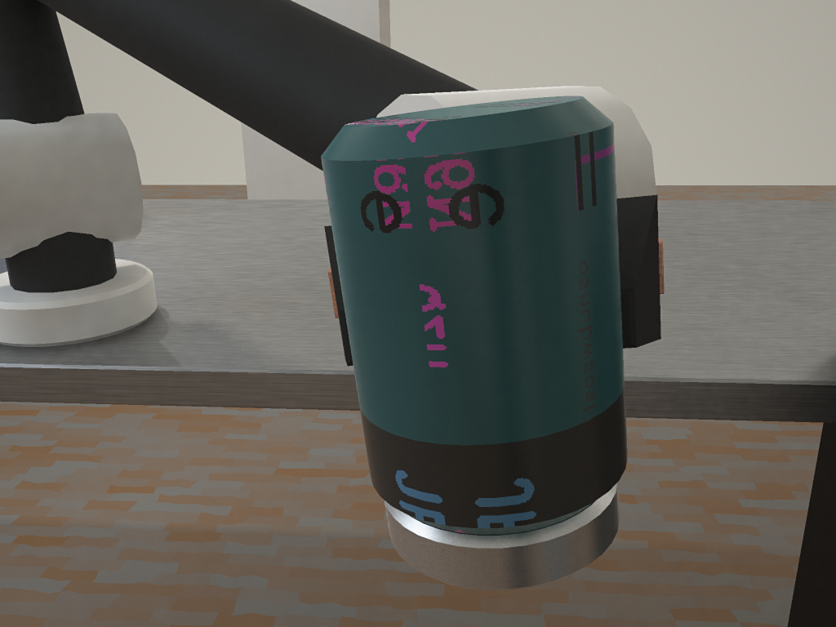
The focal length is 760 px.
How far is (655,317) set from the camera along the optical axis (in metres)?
0.22

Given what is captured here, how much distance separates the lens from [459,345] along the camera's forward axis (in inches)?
6.12

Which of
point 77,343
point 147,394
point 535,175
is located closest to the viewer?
point 535,175

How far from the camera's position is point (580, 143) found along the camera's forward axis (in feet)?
0.49

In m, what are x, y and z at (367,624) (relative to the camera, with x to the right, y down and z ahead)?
(-0.083, 0.513, 1.259)

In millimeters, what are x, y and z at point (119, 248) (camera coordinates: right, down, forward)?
(-338, -73, 862)

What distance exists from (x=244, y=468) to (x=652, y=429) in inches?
39.00

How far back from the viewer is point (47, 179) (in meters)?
0.55

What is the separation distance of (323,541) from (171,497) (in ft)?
1.25

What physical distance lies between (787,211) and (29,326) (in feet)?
2.98

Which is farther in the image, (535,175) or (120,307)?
(120,307)

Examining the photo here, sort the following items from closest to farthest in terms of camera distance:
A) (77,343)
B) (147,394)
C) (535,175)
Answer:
(535,175), (147,394), (77,343)

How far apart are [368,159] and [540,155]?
34 mm

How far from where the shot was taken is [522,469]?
6.42 inches

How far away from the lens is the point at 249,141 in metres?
2.15

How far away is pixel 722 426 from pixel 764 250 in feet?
3.94

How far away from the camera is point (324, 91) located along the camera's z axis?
0.40 m

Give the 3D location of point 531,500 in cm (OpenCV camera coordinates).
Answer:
(2.5, 4.1, 16.6)

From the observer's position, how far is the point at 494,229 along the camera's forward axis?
5.81 inches

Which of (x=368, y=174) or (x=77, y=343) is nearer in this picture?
(x=368, y=174)

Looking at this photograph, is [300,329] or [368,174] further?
[300,329]

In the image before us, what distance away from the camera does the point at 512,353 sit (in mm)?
155

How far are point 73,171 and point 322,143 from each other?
25.0 cm
